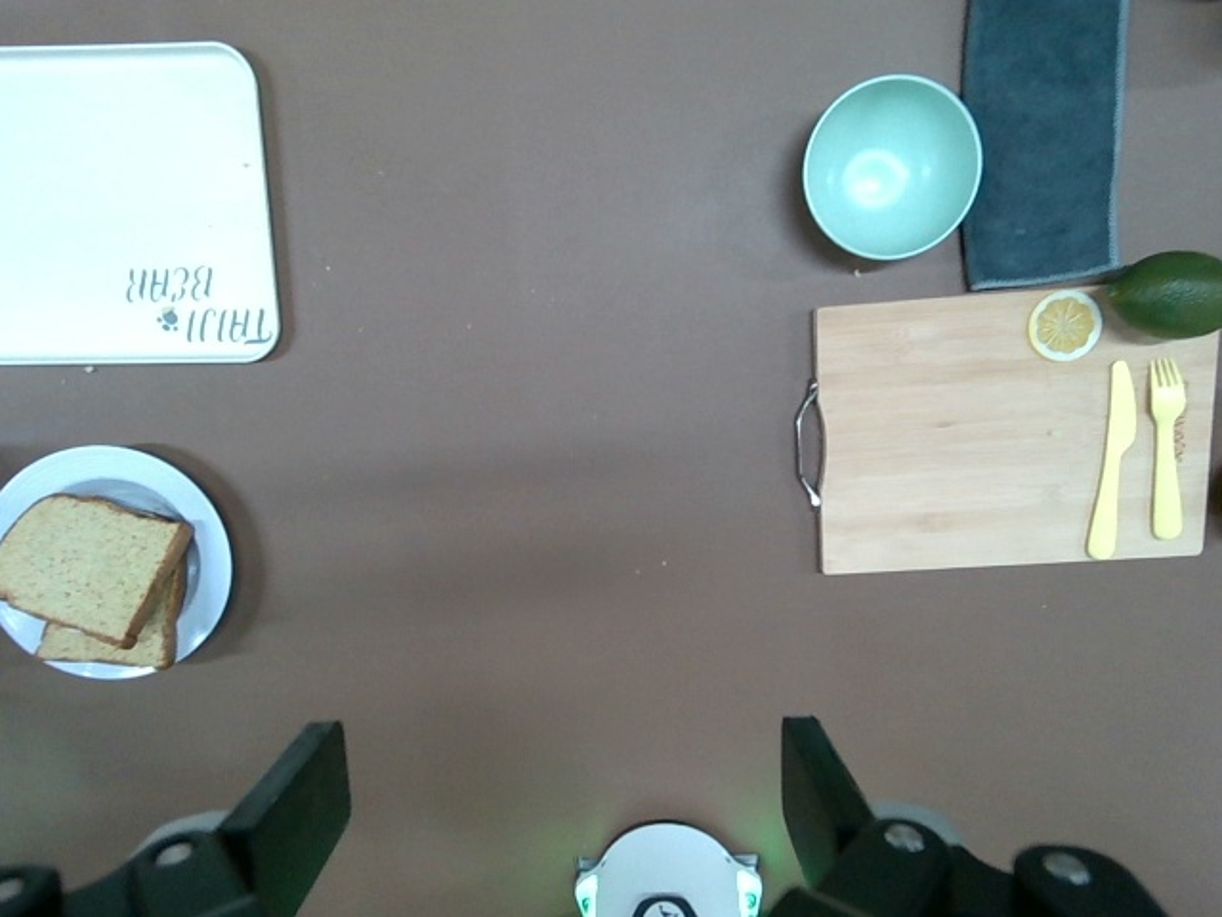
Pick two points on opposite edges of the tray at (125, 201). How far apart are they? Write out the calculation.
True span: about 26.9 cm
Opposite edges: (140, 44), (140, 362)
Span in pixels = 362 - 44 = 318 px
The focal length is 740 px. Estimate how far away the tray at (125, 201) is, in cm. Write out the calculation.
Distance = focal length * true span / span in pixels = 740 * 26.9 / 318 = 62.6 cm
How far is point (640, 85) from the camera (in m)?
0.60
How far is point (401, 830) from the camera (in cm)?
74.9
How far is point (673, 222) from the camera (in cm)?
62.3
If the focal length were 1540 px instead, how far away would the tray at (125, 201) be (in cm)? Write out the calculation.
Distance = focal length * true span / span in pixels = 1540 * 26.9 / 318 = 130.3 cm
